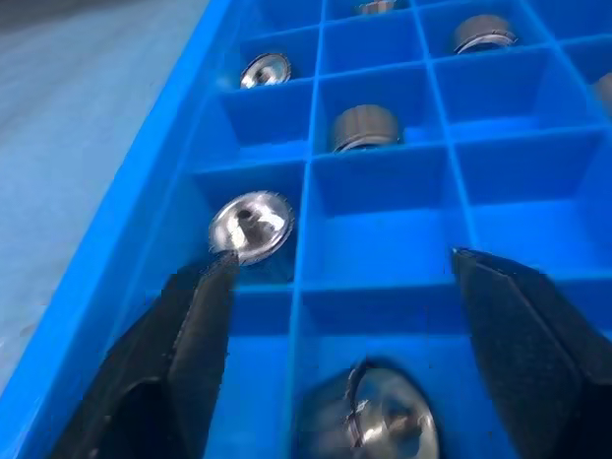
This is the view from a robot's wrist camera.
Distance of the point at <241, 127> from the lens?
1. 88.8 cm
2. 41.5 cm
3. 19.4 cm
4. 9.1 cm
3.
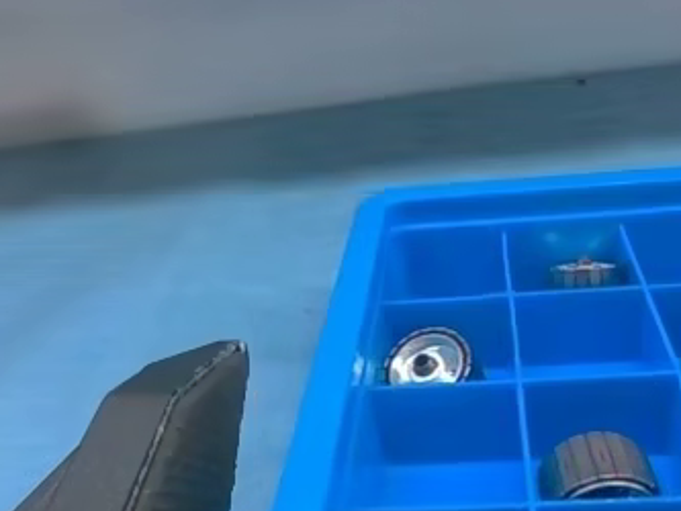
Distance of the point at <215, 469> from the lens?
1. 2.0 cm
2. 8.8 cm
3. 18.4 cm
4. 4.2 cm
2.
